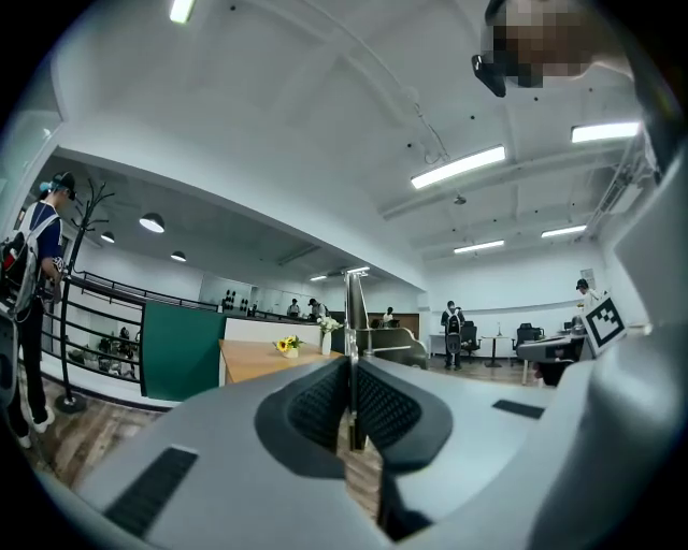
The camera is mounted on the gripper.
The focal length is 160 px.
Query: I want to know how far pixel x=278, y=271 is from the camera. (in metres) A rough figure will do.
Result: About 6.13 m.
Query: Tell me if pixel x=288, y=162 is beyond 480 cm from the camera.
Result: No.
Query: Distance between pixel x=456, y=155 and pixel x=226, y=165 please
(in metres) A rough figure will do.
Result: About 3.22 m.
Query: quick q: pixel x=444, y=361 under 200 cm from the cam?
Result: No.
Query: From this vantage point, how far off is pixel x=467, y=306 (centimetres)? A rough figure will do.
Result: About 406 cm.
